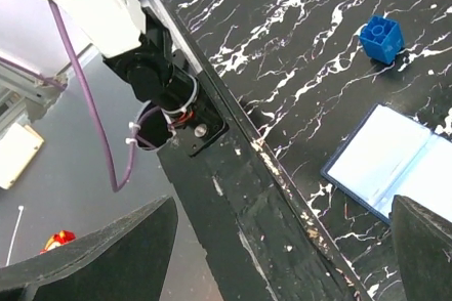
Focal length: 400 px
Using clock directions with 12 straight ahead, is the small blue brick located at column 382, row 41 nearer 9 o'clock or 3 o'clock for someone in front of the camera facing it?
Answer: 9 o'clock
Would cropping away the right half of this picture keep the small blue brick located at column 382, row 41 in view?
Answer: no
